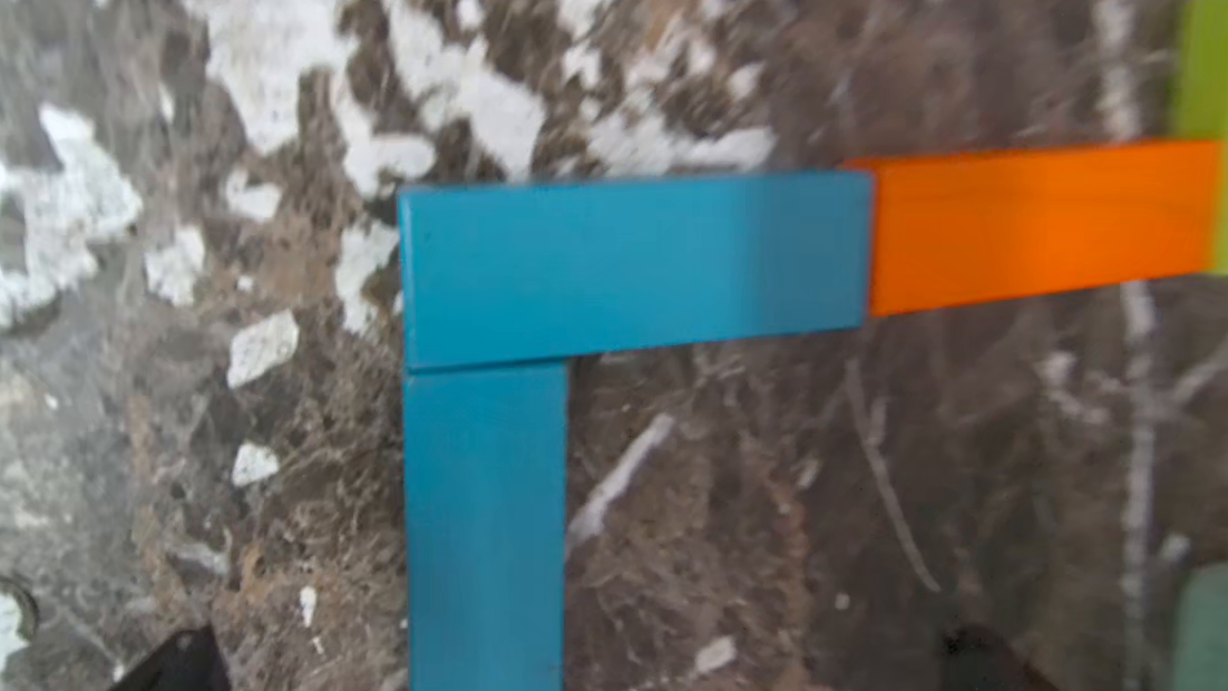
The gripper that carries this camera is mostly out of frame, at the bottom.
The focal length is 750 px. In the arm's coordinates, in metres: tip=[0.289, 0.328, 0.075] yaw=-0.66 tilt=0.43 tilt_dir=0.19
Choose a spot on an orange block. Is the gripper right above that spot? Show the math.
Orange block: at (990, 223)
Spot straight below the gripper: (511, 502)
Gap right in the picture ≈ 0.098 m
Gap up in the picture ≈ 0.046 m
Picture right, in the arm's axes = (cos(yaw), sin(yaw)) = (cos(-0.66), sin(-0.66)) = (0.790, -0.613)
Picture up, in the arm's axes = (-sin(yaw), cos(yaw)) = (0.613, 0.790)
Move = gap right · picture right + gap up · picture up = 0.098 · (0.790, -0.613) + 0.046 · (0.613, 0.790) = (0.106, -0.024) m
New position = tip + move = (0.289, 0.328) + (0.106, -0.024) = (0.395, 0.304) m
Length of the move = √(0.106² + (-0.024)²) = 0.109 m
Lined up (within 0.02 m)? 0.109 ≥ 0.02, so no
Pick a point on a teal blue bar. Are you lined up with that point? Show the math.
Teal blue bar: at (485, 418)
Spot straight below the gripper: (511, 502)
Gap right in the picture ≈ -0.004 m
Gap up in the picture ≈ 0.016 m
Picture right, in the arm's axes = (cos(yaw), sin(yaw)) = (cos(-0.66), sin(-0.66)) = (0.790, -0.613)
Picture up, in the arm's axes = (-sin(yaw), cos(yaw)) = (0.613, 0.790)
Move = gap right · picture right + gap up · picture up = -0.004 · (0.790, -0.613) + 0.016 · (0.613, 0.790) = (0.007, 0.015) m
New position = tip + move = (0.289, 0.328) + (0.007, 0.015) = (0.296, 0.343) m
Length of the move = √(0.007² + 0.015²) = 0.017 m
Lined up (within 0.02 m)? 0.017 < 0.02, so yes
